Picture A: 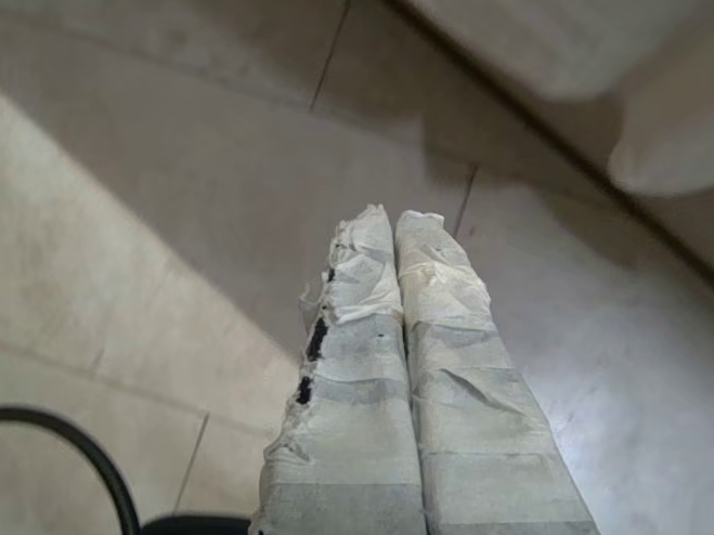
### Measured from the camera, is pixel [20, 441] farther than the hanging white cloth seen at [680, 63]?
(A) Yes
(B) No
A

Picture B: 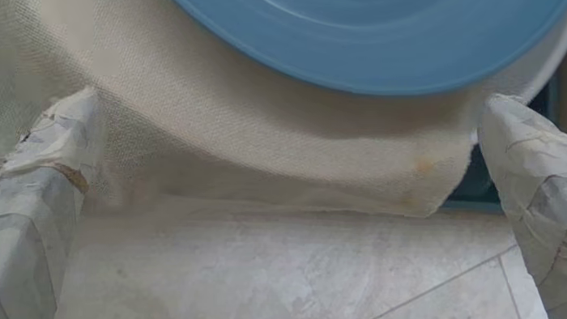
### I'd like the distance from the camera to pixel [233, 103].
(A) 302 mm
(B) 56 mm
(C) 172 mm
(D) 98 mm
C

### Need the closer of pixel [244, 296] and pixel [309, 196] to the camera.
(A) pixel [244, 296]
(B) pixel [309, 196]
B

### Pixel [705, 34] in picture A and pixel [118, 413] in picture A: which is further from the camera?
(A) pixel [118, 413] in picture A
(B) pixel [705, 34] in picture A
A

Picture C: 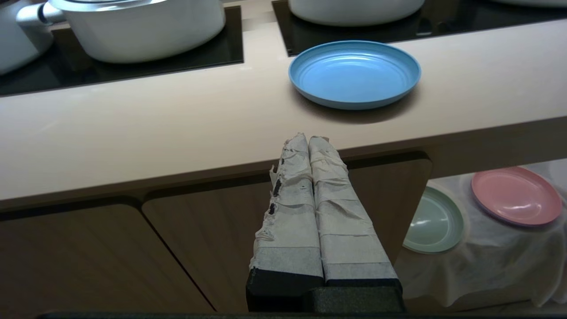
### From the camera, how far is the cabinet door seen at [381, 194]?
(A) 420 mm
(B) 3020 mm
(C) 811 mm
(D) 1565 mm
A

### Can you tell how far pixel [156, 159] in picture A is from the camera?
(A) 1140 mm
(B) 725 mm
B

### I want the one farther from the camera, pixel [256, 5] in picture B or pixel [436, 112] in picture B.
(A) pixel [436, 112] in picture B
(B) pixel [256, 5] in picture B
A

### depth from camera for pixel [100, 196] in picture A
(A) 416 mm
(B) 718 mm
B

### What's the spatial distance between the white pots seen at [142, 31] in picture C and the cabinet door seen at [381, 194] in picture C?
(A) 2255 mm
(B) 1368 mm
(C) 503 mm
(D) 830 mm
C

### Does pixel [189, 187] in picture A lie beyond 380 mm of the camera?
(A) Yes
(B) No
A

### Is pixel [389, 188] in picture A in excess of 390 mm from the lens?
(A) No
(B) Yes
B

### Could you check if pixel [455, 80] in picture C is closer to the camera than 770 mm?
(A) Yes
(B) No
A

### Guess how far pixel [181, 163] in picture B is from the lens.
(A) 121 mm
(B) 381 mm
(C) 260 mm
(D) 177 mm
D

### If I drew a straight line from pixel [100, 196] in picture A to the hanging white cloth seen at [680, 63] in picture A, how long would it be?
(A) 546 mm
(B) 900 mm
A

